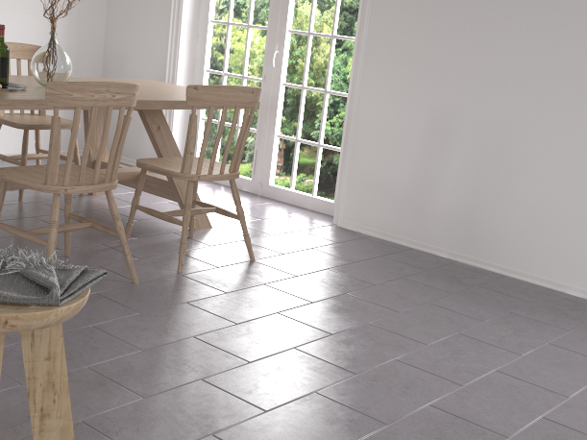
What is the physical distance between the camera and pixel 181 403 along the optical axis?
8.94 feet

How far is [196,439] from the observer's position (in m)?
2.50

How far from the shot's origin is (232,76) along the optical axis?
6.17 metres

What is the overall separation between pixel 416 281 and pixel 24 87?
7.28 feet

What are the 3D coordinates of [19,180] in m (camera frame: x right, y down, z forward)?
(-1.15, -0.17, 3.56)

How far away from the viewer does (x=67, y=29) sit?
21.2 feet

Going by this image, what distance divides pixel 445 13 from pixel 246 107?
1.40 meters

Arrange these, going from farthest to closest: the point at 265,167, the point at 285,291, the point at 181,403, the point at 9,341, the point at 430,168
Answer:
the point at 265,167 > the point at 430,168 > the point at 285,291 > the point at 9,341 > the point at 181,403

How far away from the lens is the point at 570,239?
449 cm

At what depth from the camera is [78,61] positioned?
659 cm

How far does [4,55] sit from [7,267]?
86.8 inches

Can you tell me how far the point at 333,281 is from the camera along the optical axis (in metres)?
4.25

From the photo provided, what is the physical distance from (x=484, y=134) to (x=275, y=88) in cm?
173

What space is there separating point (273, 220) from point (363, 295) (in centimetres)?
144

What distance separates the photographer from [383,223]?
206 inches

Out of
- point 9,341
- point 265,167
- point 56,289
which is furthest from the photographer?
point 265,167

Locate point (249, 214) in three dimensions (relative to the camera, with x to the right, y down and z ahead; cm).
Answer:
(-28, -3, 547)

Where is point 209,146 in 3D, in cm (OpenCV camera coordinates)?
(-63, -55, 641)

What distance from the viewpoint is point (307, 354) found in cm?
325

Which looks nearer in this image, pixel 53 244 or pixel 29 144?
pixel 53 244

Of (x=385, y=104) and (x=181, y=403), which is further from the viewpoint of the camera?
(x=385, y=104)

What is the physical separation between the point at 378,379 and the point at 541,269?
1.86 m

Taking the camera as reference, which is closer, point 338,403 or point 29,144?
point 338,403
